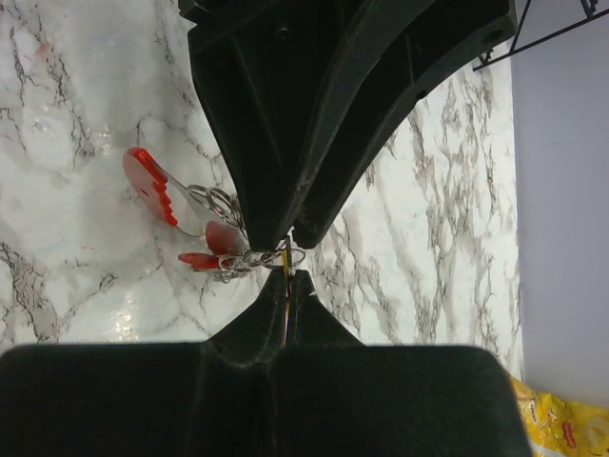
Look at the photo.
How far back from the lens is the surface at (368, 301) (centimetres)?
40 centimetres
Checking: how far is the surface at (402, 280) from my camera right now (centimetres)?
43 centimetres
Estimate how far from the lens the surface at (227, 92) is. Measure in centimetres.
14 centimetres
